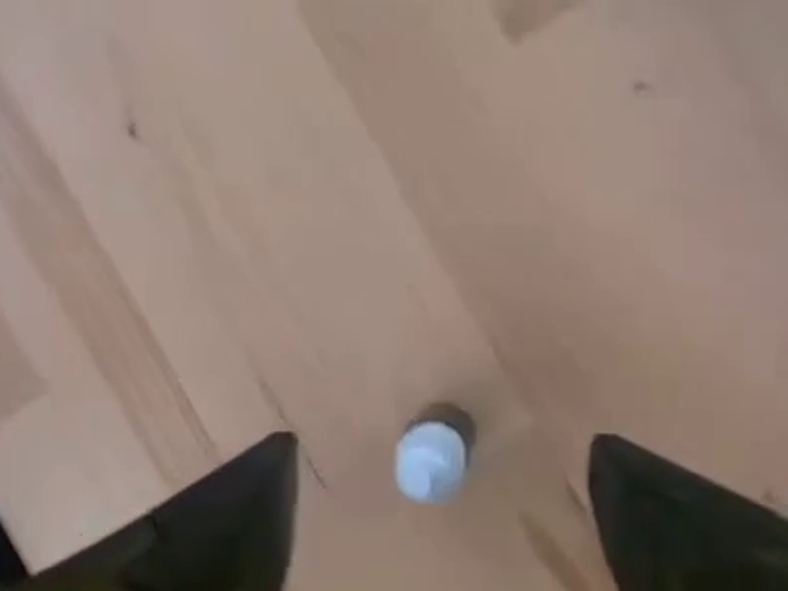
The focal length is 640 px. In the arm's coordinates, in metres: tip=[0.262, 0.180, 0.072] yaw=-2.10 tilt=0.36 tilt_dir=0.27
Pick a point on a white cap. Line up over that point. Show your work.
White cap: pixel (430, 459)
Going straight down, the gripper lands at: (505, 382)
Gap right in the image ≈ -0.014 m
Gap up in the image ≈ -0.014 m
Image right, in the arm's axes = (cos(yaw), sin(yaw)) = (cos(-2.10), sin(-2.10)) = (-0.505, -0.863)
Image up, in the arm's axes = (-sin(yaw), cos(yaw)) = (0.863, -0.505)
Move = gap right × image right + gap up × image up = -0.014 × (-0.505, -0.863) + (-0.014) × (0.863, -0.505) = (-0.005, 0.019) m
New position = tip + move = (0.262, 0.180) + (-0.005, 0.019) = (0.257, 0.199) m
Length of the move = √((-0.005)² + 0.019²) = 0.01965 m
Lined up before moving (within 0.02 m)? 0.01965 < 0.02, so yes
